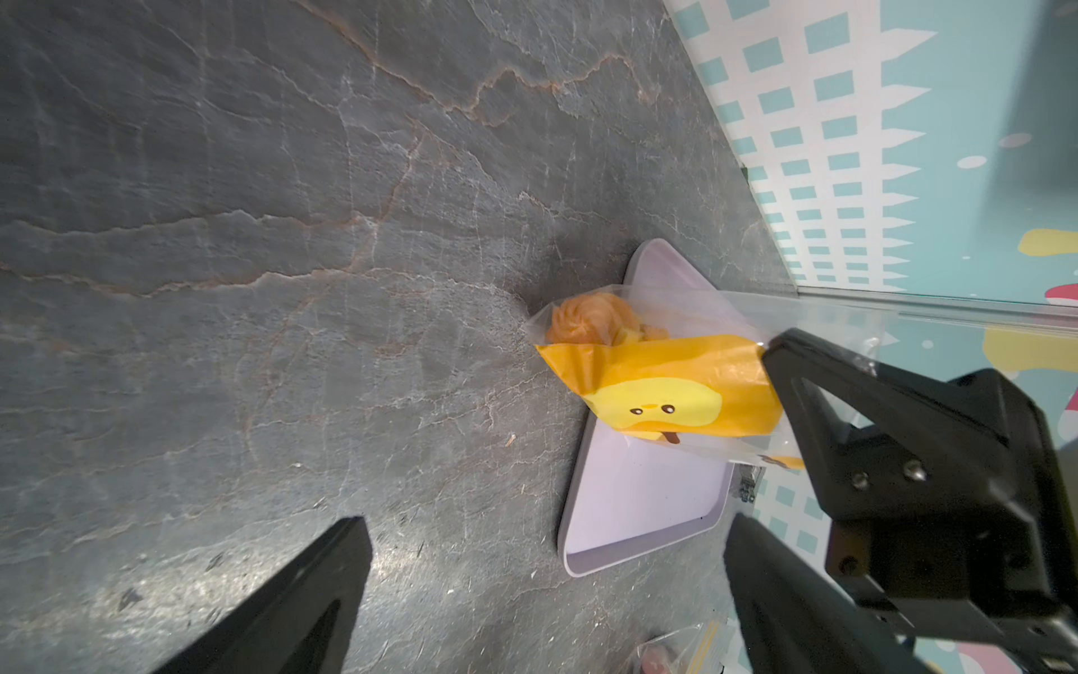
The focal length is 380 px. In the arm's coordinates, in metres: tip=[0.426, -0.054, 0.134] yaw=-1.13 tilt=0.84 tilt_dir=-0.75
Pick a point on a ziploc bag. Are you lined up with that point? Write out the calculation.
Ziploc bag: at (653, 352)
Where the gripper would land if lowered vertically: (361, 409)
Offset right in the picture: about 0.119 m
Offset up in the picture: about 0.018 m
Picture right, in the arm's axes = (cos(yaw), sin(yaw)) = (cos(-1.13), sin(-1.13)) = (0.427, -0.904)
Picture up, in the arm's axes = (-sin(yaw), cos(yaw)) = (0.904, 0.427)
Move = offset right * picture right + offset up * picture up = 0.119 * (0.427, -0.904) + 0.018 * (0.904, 0.427) = (0.067, -0.100) m
Target = tip + move = (0.426, -0.054) + (0.067, -0.100) = (0.493, -0.154) m
Distance to move = sqrt(0.067^2 + (-0.100)^2) = 0.120 m
Lined up (within 0.02 m)? 0.120 >= 0.02, so no
